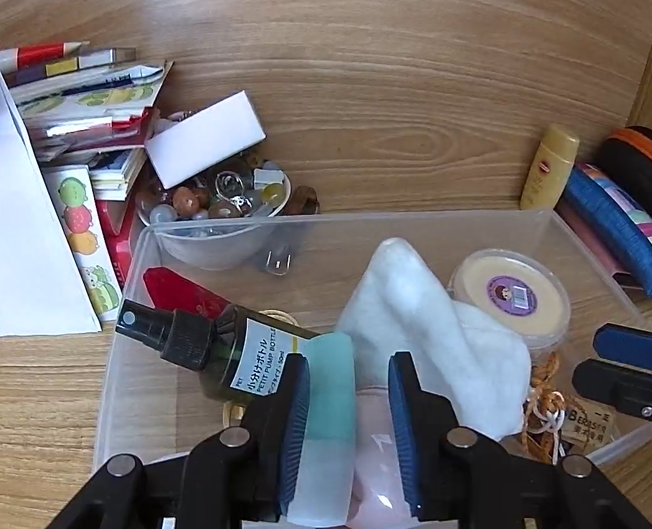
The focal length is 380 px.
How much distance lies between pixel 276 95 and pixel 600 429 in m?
0.32

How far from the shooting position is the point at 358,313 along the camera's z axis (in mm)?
159

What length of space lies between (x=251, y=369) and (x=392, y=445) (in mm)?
59

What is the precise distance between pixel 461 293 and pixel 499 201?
0.25 m

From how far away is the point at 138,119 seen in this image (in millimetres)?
166

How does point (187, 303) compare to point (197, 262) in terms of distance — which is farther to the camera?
point (197, 262)

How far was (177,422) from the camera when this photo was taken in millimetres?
183

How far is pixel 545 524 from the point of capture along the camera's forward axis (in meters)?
0.06

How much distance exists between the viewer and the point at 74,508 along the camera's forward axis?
53 millimetres

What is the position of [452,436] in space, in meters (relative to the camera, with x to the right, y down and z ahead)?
(0.028, 0.039, 0.076)

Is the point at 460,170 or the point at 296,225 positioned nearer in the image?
the point at 296,225

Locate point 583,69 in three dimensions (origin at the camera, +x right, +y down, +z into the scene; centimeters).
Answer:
(26.8, -20.9, 29.7)

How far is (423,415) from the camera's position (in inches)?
3.41

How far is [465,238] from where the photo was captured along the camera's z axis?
8.96 inches

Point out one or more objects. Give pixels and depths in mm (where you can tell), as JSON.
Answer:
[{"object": "clear plastic bin", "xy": [415, 231]}, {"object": "white cloth", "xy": [433, 340], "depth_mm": 134}, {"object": "dark spray bottle", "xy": [228, 351], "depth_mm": 139}, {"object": "teal tube", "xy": [327, 427], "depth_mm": 119}]

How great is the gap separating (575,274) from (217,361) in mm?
213

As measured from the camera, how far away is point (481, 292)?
180 millimetres

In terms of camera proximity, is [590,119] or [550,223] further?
[590,119]
